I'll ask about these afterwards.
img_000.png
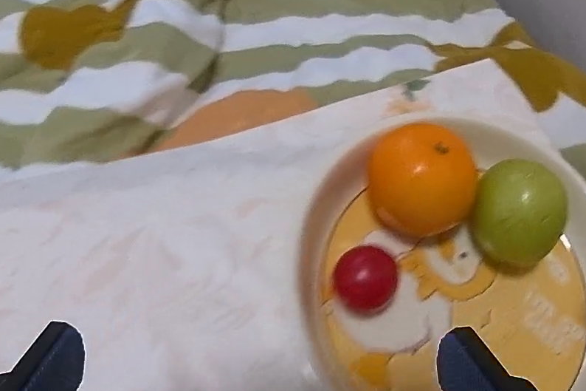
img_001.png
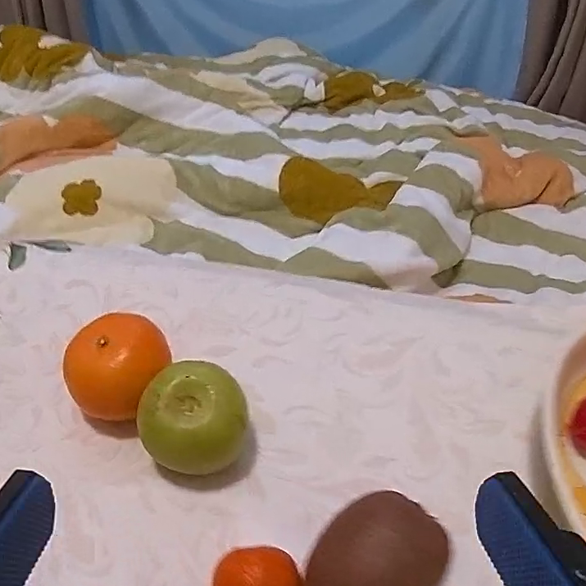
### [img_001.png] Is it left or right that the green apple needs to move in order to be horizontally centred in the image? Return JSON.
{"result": "right"}

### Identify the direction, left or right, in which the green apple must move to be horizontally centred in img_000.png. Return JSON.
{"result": "left"}

